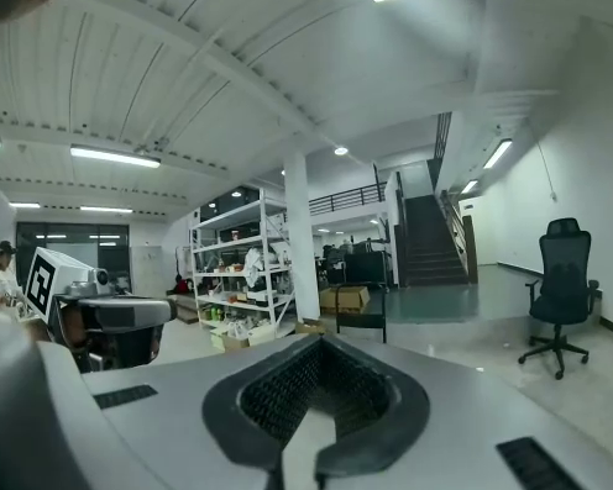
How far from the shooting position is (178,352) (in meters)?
2.242

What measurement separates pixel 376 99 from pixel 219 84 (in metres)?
1.736

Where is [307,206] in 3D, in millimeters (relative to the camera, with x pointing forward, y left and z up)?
(2612, -5, 542)

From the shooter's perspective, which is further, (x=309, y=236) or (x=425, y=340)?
(x=309, y=236)

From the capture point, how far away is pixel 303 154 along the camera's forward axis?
2.640 metres

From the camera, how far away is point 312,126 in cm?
223.3

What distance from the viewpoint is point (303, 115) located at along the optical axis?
2.064 m

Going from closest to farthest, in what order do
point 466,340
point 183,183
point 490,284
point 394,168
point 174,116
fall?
point 466,340
point 174,116
point 490,284
point 183,183
point 394,168

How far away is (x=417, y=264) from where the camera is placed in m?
3.818

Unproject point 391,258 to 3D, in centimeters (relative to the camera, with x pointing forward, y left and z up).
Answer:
(404.9, -195.5, -32.0)

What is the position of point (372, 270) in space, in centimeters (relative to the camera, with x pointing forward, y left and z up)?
(342.1, -126.4, -50.4)

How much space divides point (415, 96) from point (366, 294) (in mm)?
2648

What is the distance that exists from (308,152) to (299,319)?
7.853 feet

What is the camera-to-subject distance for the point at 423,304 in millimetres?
2311

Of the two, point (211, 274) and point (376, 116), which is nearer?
point (376, 116)

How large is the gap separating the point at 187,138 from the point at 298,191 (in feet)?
5.851

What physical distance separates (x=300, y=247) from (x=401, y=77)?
232.3 cm

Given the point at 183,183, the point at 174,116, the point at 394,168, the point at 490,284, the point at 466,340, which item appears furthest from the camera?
the point at 394,168

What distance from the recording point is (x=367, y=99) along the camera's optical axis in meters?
1.801

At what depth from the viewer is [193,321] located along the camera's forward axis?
347.9 centimetres

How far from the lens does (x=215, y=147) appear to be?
257.4cm

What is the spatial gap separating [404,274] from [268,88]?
378.9 cm

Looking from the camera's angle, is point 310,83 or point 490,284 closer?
point 310,83
